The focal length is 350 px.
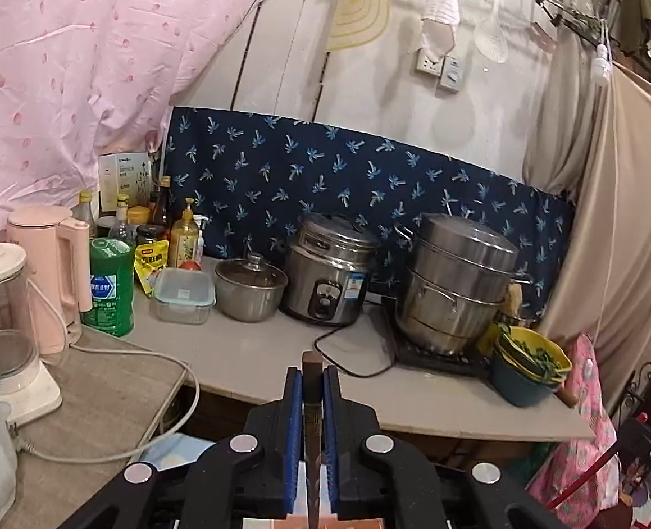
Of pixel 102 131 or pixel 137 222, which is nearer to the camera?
pixel 102 131

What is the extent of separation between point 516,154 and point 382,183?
0.582 m

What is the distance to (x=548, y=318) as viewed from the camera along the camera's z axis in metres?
1.028

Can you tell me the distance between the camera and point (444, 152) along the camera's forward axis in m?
1.131

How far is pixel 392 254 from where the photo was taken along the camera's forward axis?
3.736 feet

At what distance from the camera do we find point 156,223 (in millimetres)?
919

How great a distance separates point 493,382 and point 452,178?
24.94 inches

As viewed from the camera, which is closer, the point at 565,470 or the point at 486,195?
the point at 565,470

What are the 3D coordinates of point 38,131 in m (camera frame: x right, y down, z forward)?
(-0.529, -0.262, 0.442)

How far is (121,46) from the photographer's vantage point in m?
0.624

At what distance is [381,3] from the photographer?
0.742 meters

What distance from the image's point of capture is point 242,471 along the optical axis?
66 mm

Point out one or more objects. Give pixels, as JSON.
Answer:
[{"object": "brown chopstick", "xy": [312, 484]}]

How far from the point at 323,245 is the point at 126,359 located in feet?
1.711

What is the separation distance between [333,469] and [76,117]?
2.686ft

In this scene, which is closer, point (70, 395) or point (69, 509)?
point (69, 509)

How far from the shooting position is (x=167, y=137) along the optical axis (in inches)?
40.15

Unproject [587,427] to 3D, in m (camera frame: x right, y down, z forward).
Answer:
(0.760, 0.448, 0.694)
